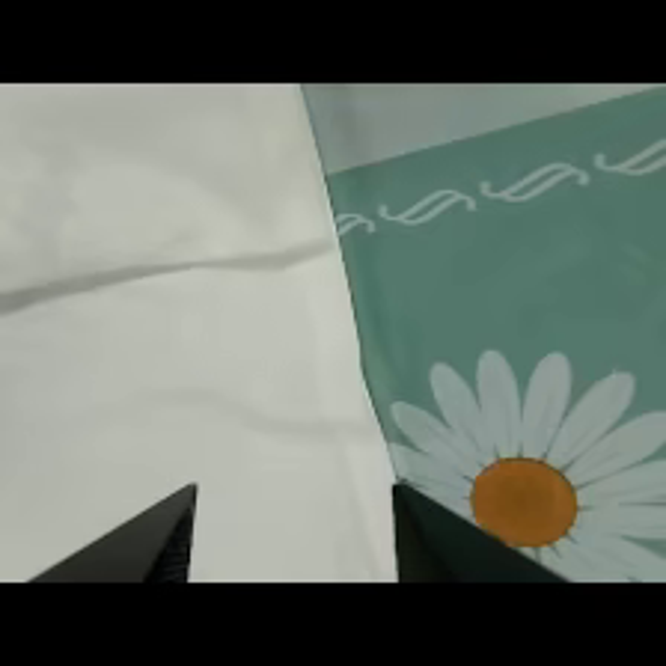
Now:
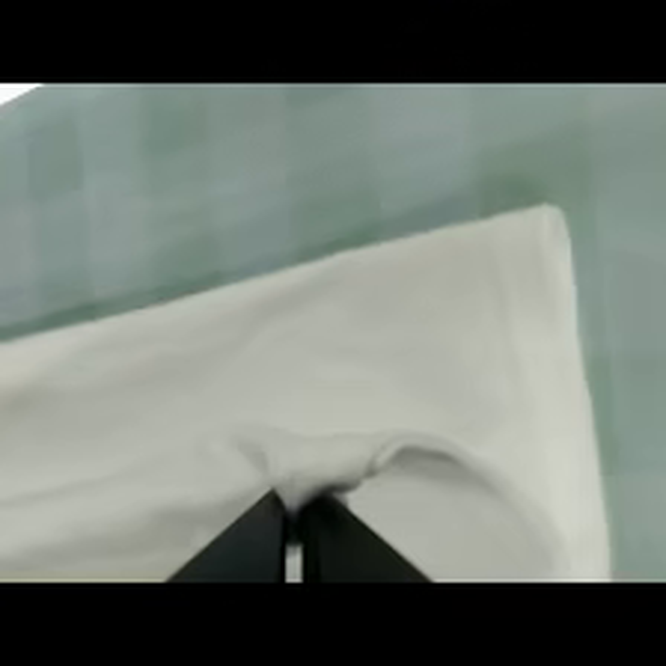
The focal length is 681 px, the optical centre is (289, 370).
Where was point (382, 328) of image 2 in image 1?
out of view
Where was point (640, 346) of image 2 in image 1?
out of view
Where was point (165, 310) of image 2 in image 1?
out of view
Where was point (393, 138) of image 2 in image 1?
out of view
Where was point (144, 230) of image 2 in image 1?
out of view
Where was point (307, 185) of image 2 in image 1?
out of view
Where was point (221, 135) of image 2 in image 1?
out of view
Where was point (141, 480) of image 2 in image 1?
out of view
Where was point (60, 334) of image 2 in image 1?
out of view
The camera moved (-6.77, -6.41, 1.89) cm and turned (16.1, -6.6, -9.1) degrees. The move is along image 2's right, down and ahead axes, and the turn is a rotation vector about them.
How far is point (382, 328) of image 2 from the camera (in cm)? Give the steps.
Match in image 1: out of view, so can't triangulate
Depth ≈ 27.2 cm
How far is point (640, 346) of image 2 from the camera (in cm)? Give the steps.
Match in image 1: out of view, so can't triangulate
Depth ≈ 23.5 cm
